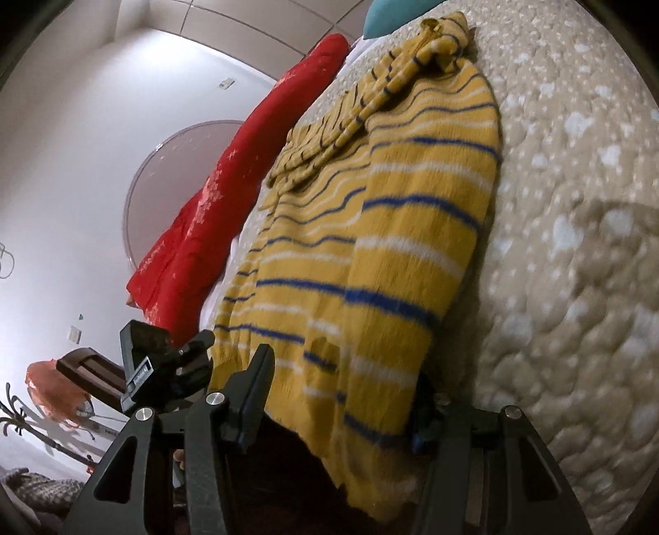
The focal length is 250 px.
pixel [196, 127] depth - 139 cm
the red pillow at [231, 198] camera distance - 62 cm
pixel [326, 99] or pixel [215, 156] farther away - Pixel [215, 156]
